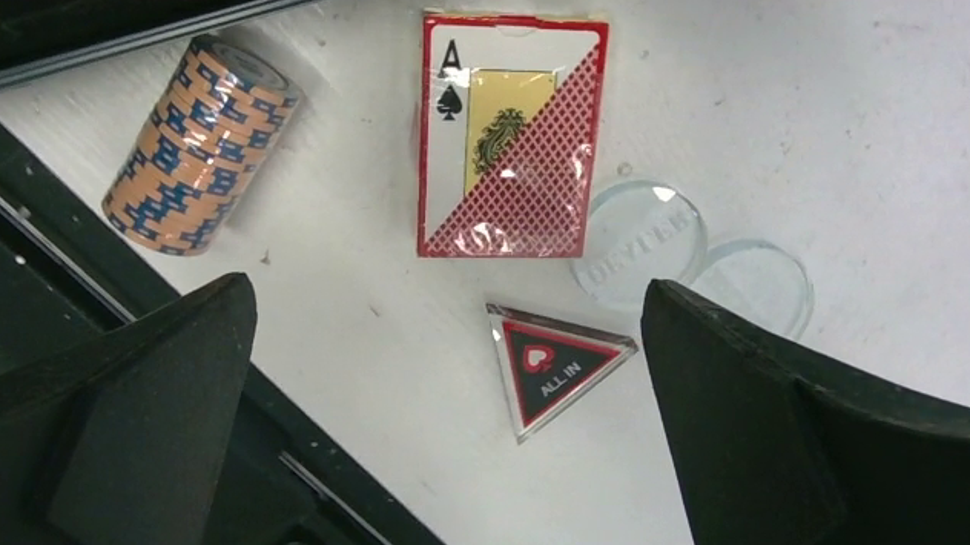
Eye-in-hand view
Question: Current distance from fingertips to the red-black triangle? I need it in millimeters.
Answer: About 159 millimetres.

